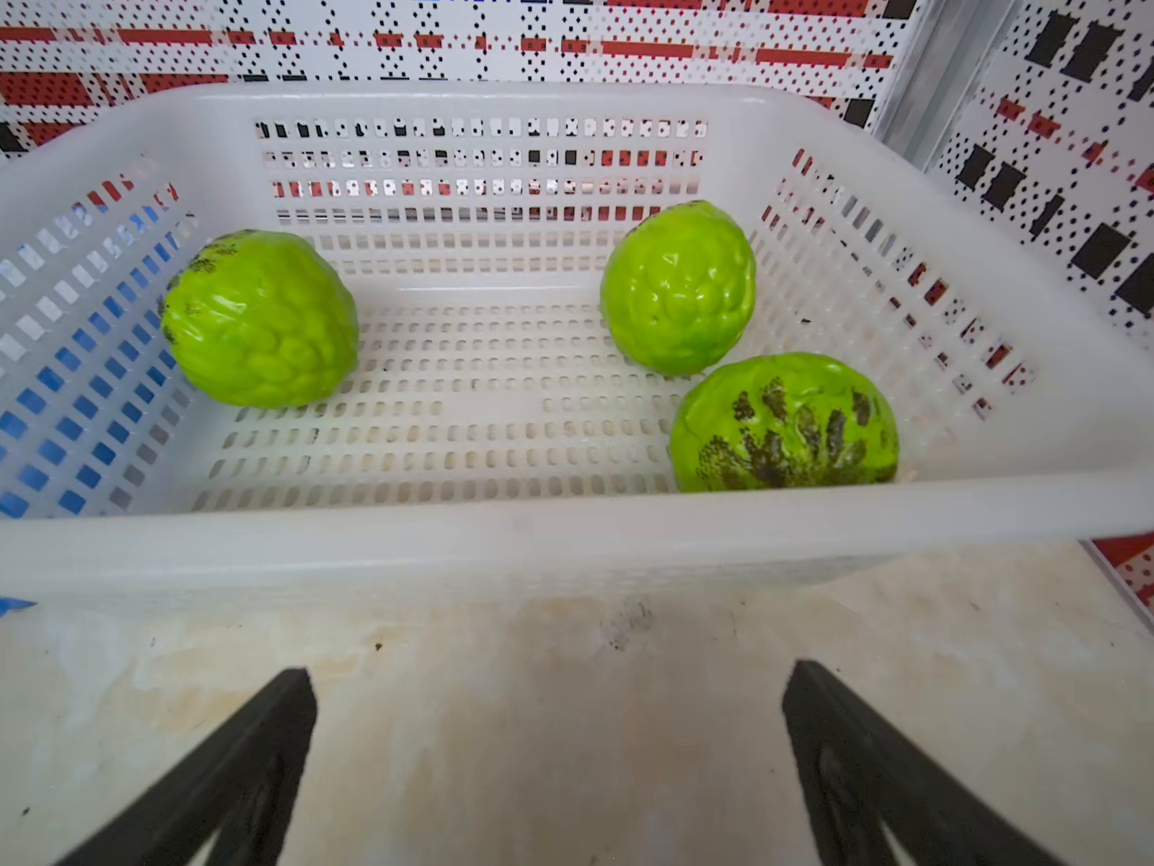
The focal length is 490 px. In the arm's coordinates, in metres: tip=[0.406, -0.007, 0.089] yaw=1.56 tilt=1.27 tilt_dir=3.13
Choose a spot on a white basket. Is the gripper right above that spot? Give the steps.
White basket: at (515, 553)
Going straight down, the gripper lands at: (534, 797)
Error right in the picture ≈ -0.006 m
Error up in the picture ≈ 0.016 m
Picture right, in the arm's axes = (cos(yaw), sin(yaw)) = (cos(1.56), sin(1.56)) = (0.011, 1.000)
Picture up, in the arm's axes = (-sin(yaw), cos(yaw)) = (-1.000, 0.011)
Move = error right × picture right + error up × picture up = -0.006 × (0.011, 1.000) + 0.016 × (-1.000, 0.011) = (-0.016, -0.006) m
Target = tip + move = (0.406, -0.007) + (-0.016, -0.006) = (0.390, -0.013) m
Distance to move = √((-0.016)² + (-0.006)²) = 0.017 m
Lined up (within 0.02 m)? 0.017 < 0.02, so yes
